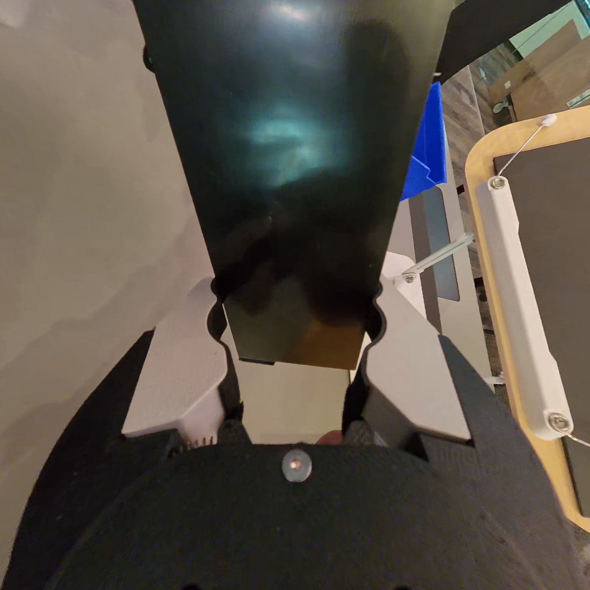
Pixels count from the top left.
**what is distance of the point at (45, 369) to the camera
(in mm) Answer in JSON.**
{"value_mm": 182}

**Range to the point at (229, 464) (mm)? Answer in JSON.**
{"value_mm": 49}

**Is the point at (412, 194) nearer than 600 millimetres to the camera or not? Answer in JSON.**
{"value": true}

**How far is it from the point at (395, 423) over to the point at (45, 369) (mm)? Answer in JSON.**
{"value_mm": 241}

**The point at (558, 399) closer than 80 millimetres to the lens? Answer in JSON.**
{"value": false}

**What is the depth value of the point at (395, 423) (mm)? Answer in JSON.**
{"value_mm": 64}

